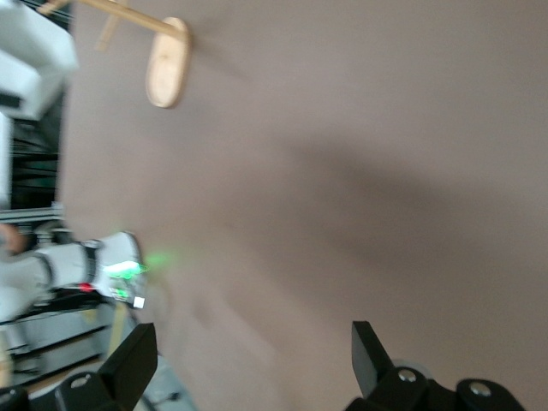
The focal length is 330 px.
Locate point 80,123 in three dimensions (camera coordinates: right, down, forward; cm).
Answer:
(-79.2, -33.6, 132.7)

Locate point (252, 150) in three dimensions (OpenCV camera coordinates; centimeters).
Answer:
(-5.0, -11.8, 69.3)

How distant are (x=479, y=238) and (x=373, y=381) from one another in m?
0.388

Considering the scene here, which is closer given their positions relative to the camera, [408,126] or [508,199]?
[508,199]

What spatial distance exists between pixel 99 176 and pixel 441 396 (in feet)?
4.428

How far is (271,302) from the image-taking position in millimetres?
688

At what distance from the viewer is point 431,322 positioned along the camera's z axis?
47.5cm

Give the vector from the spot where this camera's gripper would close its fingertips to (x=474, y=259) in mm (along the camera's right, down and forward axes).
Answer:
(271, 9, 268)

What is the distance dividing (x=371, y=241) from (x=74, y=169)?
1.364m

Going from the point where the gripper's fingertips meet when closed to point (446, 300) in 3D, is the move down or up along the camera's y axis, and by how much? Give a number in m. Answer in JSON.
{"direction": "down", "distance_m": 0.072}

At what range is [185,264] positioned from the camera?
900mm

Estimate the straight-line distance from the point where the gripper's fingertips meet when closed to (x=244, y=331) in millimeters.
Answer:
627

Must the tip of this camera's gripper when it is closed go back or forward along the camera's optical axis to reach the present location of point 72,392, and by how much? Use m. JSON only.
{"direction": "back", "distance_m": 0.065}

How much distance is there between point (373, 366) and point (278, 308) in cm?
58.1

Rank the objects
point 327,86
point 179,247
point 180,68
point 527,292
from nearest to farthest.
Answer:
point 527,292 < point 327,86 < point 180,68 < point 179,247

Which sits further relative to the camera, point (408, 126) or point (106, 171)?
point (106, 171)

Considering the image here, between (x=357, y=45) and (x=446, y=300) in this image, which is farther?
(x=357, y=45)

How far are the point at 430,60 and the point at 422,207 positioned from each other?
20.3cm

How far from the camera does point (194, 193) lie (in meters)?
0.843

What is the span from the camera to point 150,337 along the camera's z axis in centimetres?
14.4

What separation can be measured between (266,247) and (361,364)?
0.557 m

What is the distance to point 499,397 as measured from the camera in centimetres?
9.1

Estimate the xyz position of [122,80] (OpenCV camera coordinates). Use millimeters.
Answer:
(-495, -407, 1062)

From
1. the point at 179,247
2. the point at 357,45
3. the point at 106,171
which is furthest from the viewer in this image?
the point at 106,171

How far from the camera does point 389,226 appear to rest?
506mm

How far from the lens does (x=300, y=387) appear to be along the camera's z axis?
64.8cm

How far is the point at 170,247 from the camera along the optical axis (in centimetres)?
94.4
